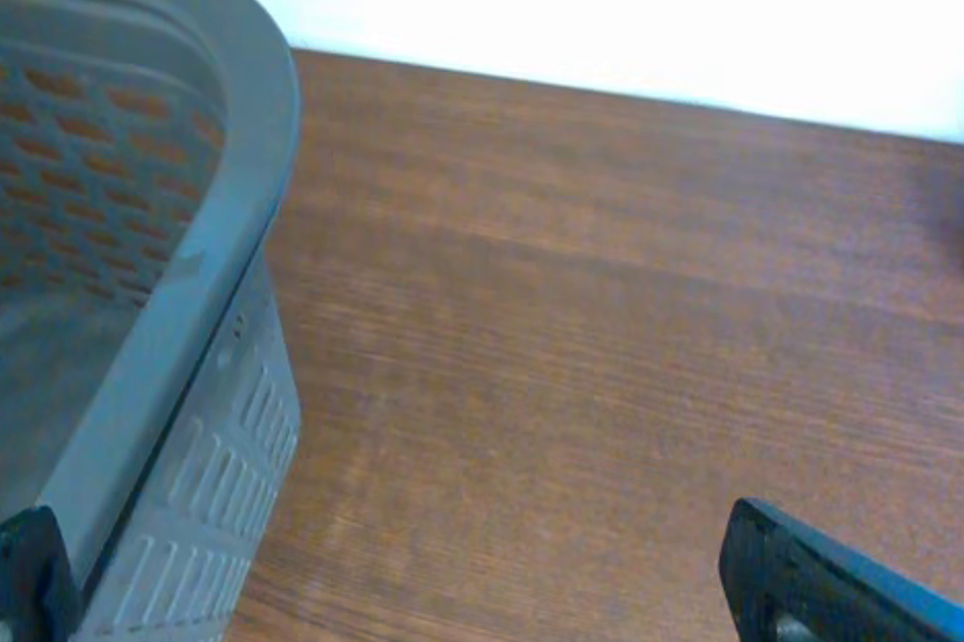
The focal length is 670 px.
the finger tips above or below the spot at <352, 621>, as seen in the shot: Above.
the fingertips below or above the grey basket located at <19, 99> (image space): Below.
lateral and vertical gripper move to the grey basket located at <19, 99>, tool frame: Left 151 millimeters and up 29 millimeters.
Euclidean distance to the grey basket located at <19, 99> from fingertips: 254 millimeters.
